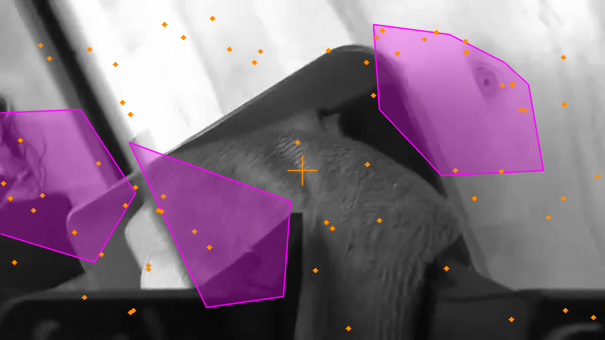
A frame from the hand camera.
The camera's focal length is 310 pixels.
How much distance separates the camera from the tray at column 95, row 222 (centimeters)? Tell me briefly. The camera is 22.9 cm from the tray at column 95, row 222.
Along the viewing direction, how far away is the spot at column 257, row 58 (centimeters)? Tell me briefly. Estimated at 19.3 cm.
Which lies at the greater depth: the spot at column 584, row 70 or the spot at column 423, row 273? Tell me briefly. The spot at column 584, row 70 is more distant.
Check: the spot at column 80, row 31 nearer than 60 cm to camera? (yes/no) yes
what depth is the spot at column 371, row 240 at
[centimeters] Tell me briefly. Roughly 8.0 cm.
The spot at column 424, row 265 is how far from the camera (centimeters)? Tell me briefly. Around 6.7 cm.
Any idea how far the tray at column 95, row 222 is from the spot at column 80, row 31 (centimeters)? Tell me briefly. They're about 17.3 cm apart.
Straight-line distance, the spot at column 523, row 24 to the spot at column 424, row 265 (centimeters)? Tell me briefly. Close to 12.3 cm.
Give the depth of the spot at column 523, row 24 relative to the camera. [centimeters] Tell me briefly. Estimated at 12.9 cm.
